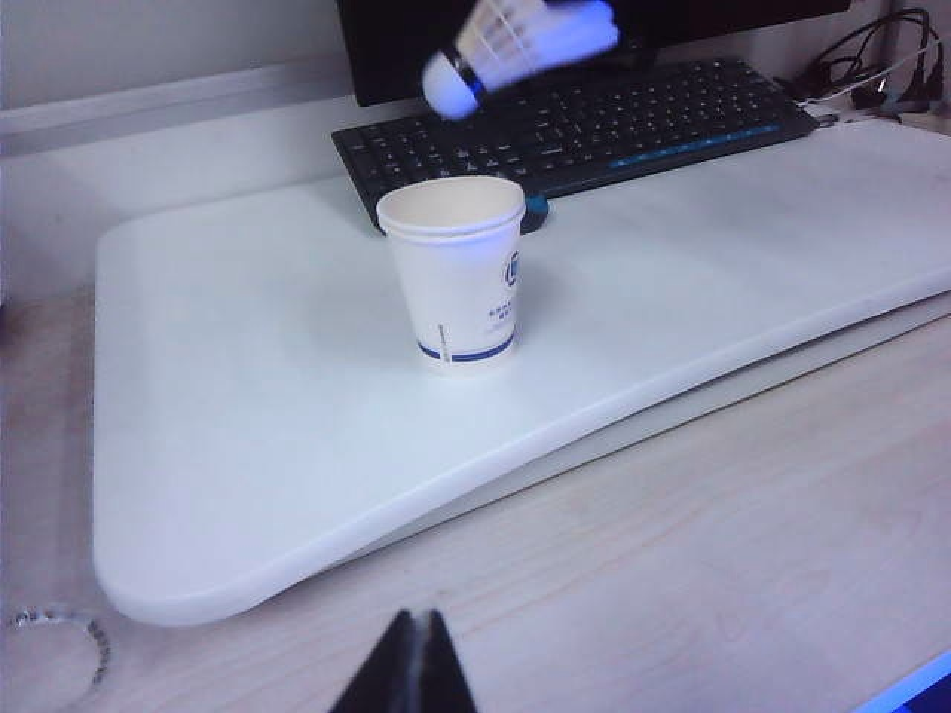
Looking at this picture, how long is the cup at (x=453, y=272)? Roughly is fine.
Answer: 10 centimetres
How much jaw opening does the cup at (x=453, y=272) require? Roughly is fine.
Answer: 6 centimetres
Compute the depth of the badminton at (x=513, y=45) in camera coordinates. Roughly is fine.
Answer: 31 centimetres
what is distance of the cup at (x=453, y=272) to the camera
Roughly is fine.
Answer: 32 centimetres
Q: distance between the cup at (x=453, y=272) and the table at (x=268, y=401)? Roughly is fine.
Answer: 13 centimetres
